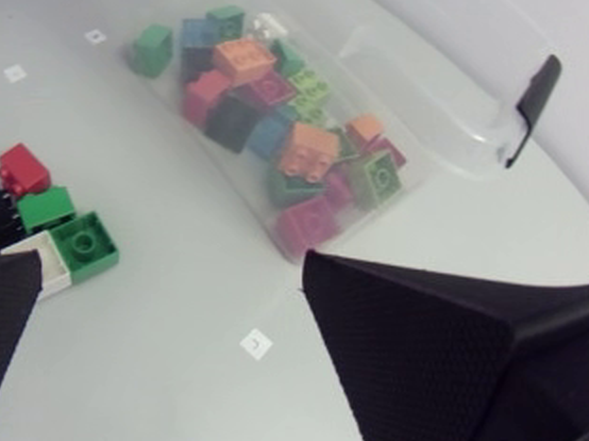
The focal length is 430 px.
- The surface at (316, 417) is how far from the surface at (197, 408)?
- Just about 0.075 metres.
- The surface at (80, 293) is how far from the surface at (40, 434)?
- Just about 0.091 metres.
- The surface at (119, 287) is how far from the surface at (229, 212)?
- Just about 0.093 metres.
